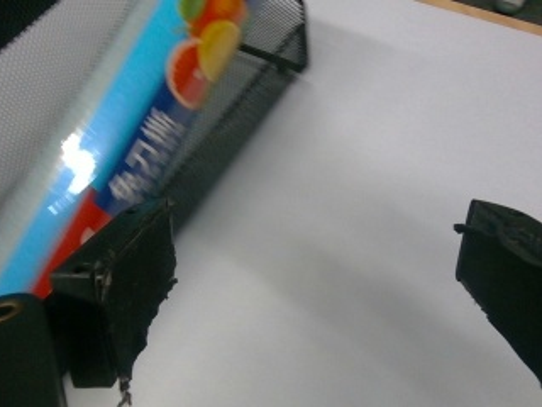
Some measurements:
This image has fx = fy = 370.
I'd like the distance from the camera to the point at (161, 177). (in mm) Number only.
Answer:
212
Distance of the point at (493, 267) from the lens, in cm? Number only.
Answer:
8
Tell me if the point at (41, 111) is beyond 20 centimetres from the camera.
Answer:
yes
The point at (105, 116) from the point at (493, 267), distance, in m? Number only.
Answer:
0.17
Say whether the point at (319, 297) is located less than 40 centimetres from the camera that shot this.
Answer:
yes
